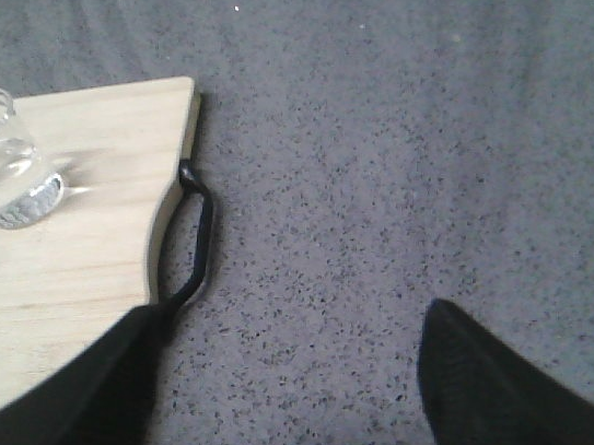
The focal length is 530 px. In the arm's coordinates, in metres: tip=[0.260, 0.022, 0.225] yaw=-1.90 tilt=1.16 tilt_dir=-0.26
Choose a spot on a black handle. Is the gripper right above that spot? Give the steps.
Black handle: at (202, 242)
Spot straight below the gripper: below the image
Gap right in the image: about -0.063 m
Gap up in the image: about 0.117 m
Image right, in the arm's axes = (cos(yaw), sin(yaw)) = (cos(-1.90), sin(-1.90)) = (-0.323, -0.946)
Image up, in the arm's axes = (-sin(yaw), cos(yaw)) = (0.946, -0.323)
Move = gap right * image right + gap up * image up = -0.063 * (-0.323, -0.946) + 0.117 * (0.946, -0.323) = (0.131, 0.022) m
Goal = tip + move = (0.260, 0.022) + (0.131, 0.022) = (0.391, 0.044) m
Distance to move = sqrt(0.131^2 + 0.022^2) = 0.133 m
Lined up (within 0.02 m)? 0.133 >= 0.02, so no
